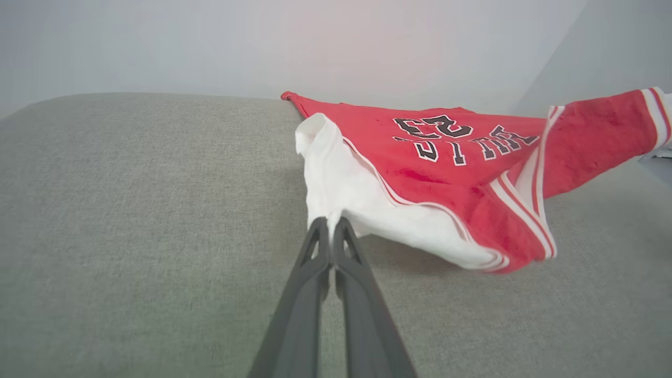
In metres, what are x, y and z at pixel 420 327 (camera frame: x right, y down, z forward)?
(0.059, 0.100, 0.173)

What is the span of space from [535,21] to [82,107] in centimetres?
81.3

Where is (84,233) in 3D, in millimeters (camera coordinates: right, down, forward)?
(-182, 38, 181)

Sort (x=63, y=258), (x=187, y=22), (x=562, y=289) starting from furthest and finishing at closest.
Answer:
(x=187, y=22) → (x=562, y=289) → (x=63, y=258)

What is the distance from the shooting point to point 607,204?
29.8 centimetres

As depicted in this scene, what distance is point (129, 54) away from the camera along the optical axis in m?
0.43

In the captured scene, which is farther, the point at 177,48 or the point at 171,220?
the point at 177,48

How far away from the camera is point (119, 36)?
1.324ft

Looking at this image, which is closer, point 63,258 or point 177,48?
point 63,258

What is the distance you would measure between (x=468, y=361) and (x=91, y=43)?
2.109 feet

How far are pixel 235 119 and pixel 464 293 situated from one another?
0.29 meters

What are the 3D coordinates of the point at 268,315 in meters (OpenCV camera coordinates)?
(-0.042, 0.086, 0.163)

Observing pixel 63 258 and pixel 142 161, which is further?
pixel 142 161

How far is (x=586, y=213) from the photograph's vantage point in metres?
0.28

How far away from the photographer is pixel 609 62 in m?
0.67

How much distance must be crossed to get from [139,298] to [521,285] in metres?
0.28

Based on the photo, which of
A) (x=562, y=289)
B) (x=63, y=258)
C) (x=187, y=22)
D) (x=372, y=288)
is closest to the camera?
(x=372, y=288)

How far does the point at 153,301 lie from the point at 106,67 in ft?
1.58

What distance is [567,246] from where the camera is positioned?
24.0 cm

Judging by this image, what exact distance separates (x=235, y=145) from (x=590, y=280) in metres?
0.36

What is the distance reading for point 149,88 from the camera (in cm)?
47.1

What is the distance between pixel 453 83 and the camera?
60.4cm

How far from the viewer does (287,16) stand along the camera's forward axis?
0.44 metres
